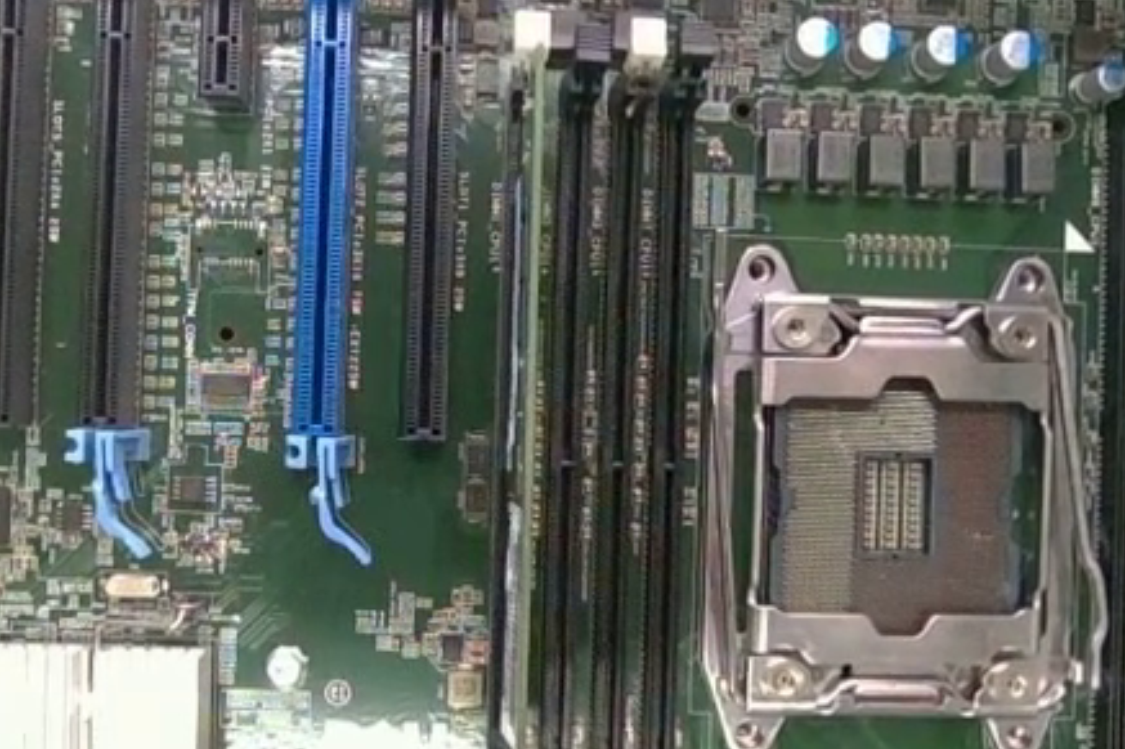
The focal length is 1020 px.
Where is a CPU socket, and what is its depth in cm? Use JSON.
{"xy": [897, 557], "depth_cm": 20.4}
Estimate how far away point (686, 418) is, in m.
0.204
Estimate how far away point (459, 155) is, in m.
0.204
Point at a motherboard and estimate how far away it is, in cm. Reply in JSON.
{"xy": [639, 286], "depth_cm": 20.4}
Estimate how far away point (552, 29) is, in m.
0.201
